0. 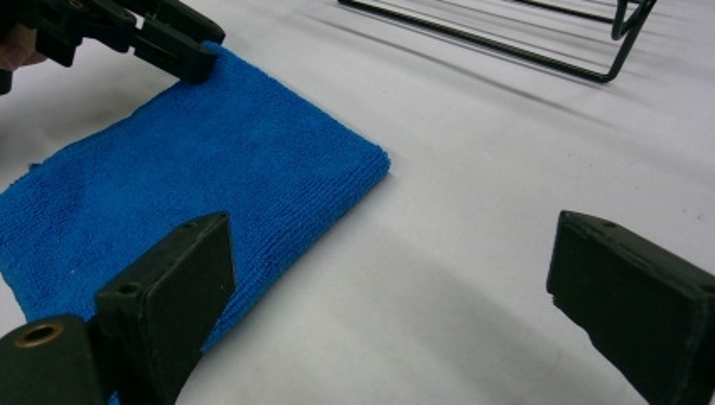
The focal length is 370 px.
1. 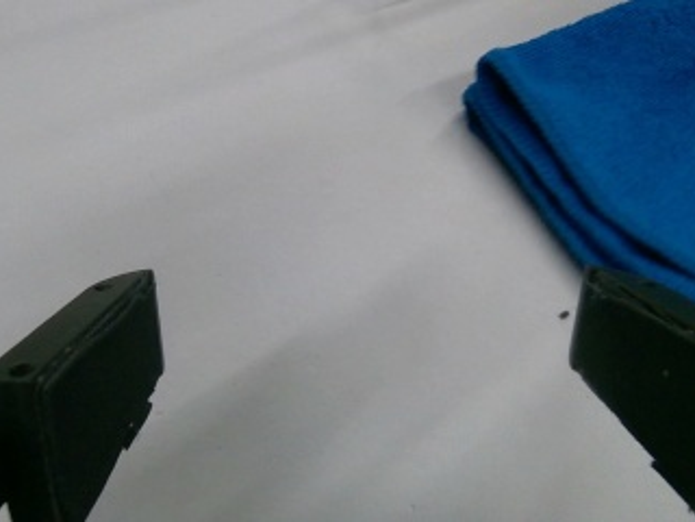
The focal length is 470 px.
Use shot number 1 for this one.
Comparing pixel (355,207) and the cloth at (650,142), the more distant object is the cloth at (650,142).
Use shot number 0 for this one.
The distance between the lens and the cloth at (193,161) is 199 mm.
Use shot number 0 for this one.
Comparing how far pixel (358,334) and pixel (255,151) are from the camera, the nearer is pixel (358,334).
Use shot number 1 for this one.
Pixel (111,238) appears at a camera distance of 153 mm.
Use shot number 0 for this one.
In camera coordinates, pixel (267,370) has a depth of 137 mm.
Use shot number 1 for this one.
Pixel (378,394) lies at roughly 139 mm from the camera.
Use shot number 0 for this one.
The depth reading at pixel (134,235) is 176 mm.
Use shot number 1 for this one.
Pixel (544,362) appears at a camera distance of 152 mm.
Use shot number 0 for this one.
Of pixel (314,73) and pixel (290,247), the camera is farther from pixel (314,73).
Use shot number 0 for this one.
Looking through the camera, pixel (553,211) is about 152 mm away.
